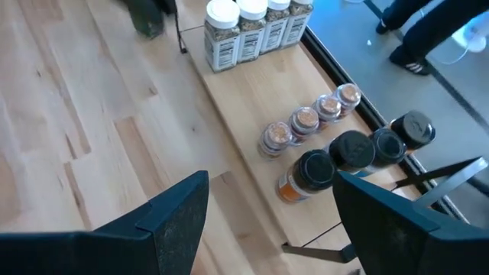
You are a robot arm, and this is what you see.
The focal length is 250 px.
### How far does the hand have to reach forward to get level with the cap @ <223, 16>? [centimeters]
26.4

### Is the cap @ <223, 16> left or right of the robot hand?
left

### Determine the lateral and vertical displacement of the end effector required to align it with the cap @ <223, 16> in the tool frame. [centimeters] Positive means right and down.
(-4.5, -9.2)

